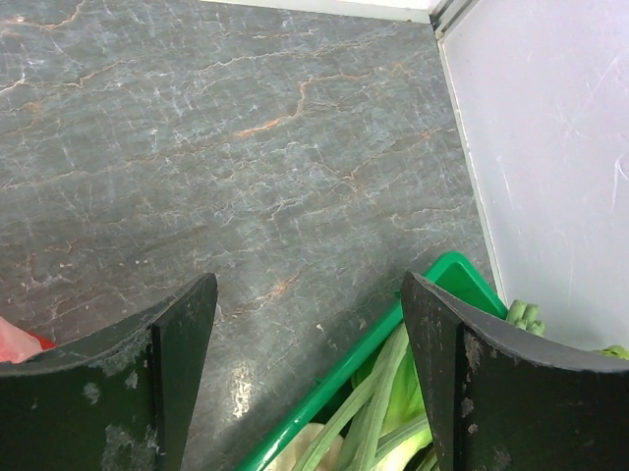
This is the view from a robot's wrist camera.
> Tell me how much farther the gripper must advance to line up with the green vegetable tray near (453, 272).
Around 0.138 m
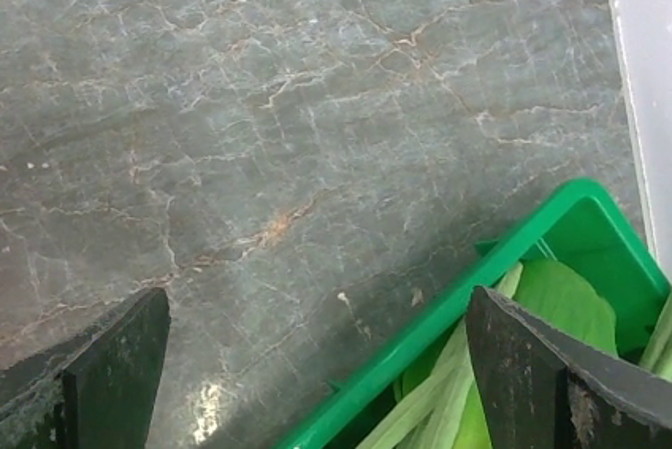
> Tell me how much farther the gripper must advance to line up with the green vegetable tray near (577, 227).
Around 0.154 m
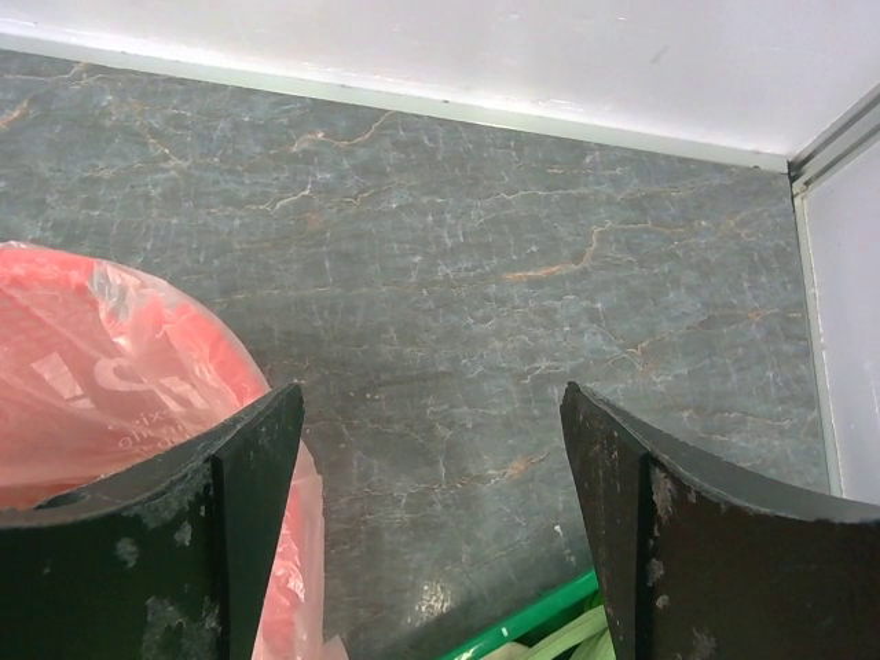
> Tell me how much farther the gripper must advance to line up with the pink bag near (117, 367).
Around 0.097 m
